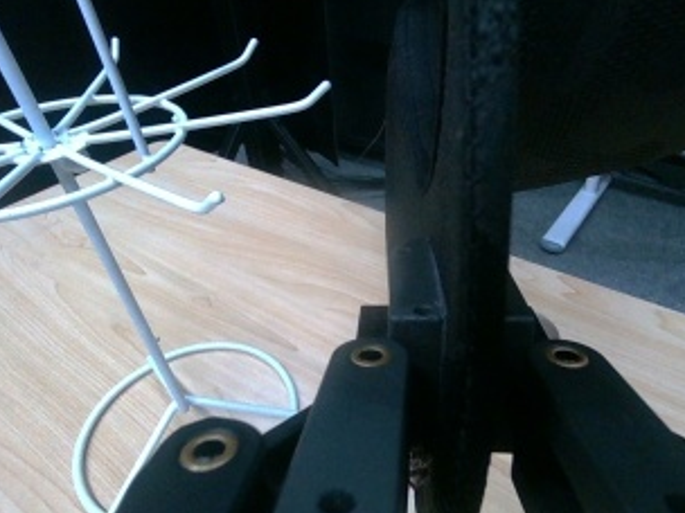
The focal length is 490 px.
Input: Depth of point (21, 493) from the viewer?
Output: It's roughly 30.3 centimeters from the lens.
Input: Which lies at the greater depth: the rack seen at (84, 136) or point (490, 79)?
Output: The farther one is the rack seen at (84, 136).
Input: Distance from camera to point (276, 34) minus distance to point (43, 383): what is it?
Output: 111.1 centimeters behind.
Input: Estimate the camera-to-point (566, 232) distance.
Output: 139.6 centimeters from the camera.
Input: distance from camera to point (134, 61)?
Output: 120.6 centimeters from the camera.
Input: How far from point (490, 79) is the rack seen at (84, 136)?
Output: I'd say 18.7 centimeters.
